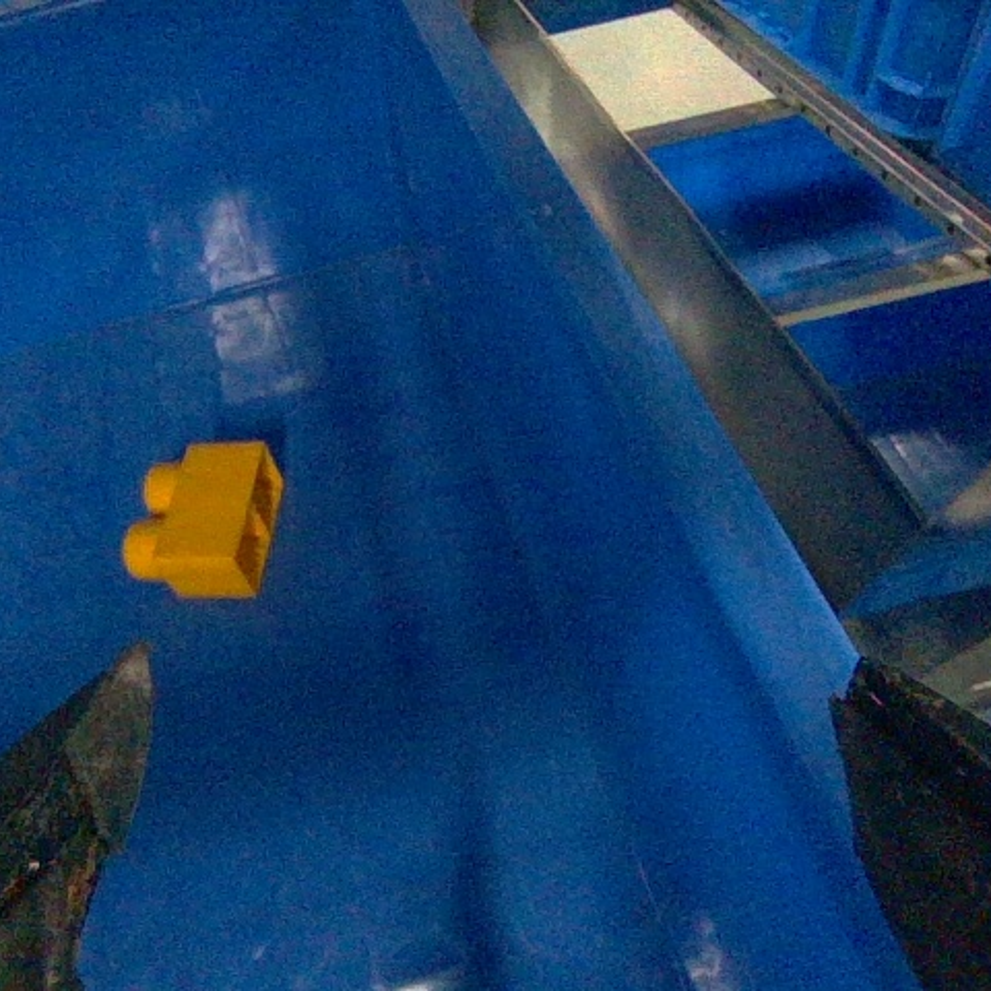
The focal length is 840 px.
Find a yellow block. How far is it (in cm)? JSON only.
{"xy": [213, 500], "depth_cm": 36.1}
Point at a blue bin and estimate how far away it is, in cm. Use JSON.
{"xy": [506, 742], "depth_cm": 30.9}
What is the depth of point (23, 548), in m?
0.404
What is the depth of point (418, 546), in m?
0.368
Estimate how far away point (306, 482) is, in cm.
39.9
